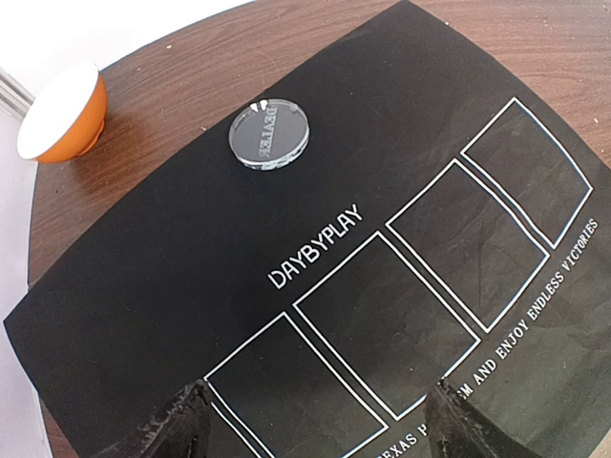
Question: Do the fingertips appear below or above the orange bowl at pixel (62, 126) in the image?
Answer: below

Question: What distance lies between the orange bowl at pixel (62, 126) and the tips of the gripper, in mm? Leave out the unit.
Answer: 301

